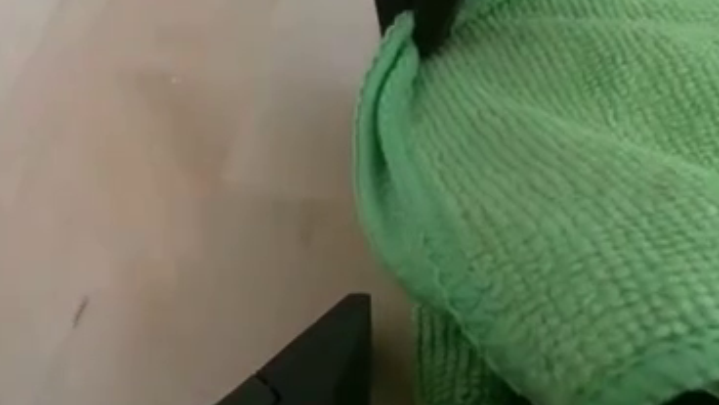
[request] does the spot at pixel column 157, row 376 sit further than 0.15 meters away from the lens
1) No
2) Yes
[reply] 1) No
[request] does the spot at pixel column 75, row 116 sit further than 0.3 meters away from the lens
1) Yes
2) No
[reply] 2) No
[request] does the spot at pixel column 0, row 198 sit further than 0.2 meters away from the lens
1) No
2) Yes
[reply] 1) No
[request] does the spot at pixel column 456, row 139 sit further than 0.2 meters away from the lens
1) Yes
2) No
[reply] 2) No
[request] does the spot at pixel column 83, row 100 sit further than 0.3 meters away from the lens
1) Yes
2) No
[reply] 2) No
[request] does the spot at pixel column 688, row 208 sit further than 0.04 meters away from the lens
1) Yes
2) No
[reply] 1) Yes
